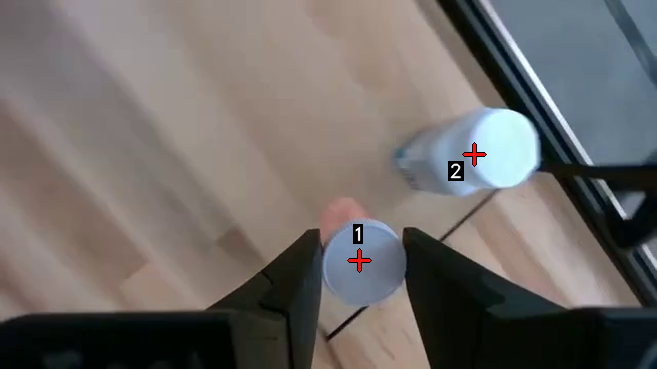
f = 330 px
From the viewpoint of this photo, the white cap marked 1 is 98 mm away.
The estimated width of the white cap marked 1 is 25 mm.
